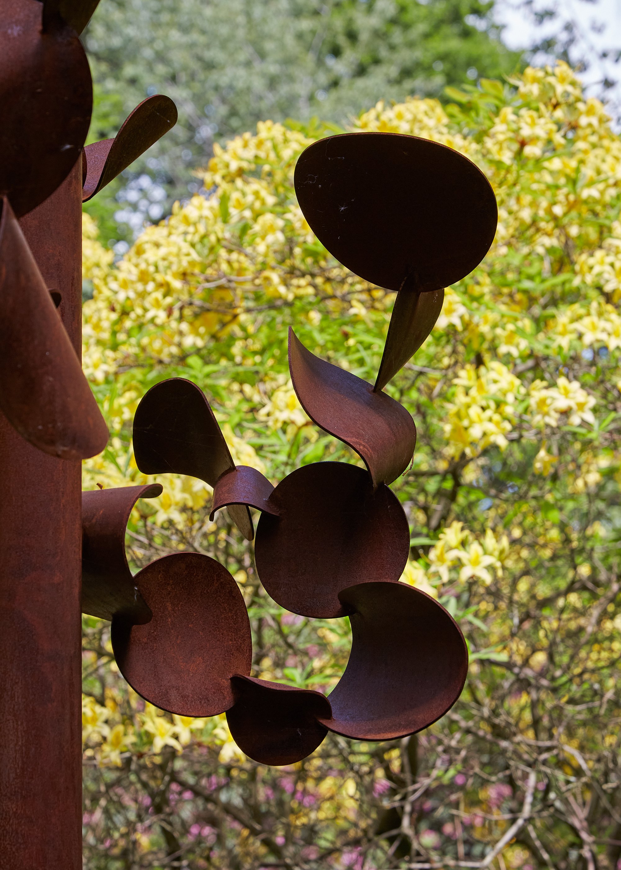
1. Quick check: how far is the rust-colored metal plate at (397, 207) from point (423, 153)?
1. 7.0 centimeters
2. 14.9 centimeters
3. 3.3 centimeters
2
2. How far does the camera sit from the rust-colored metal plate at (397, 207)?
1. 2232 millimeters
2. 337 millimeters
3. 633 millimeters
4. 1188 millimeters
1
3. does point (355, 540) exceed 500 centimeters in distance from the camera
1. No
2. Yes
1
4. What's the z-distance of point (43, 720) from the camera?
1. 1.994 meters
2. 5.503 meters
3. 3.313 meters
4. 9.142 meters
1
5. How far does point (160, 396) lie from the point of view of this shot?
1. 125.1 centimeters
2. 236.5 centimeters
2
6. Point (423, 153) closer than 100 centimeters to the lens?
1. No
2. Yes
1
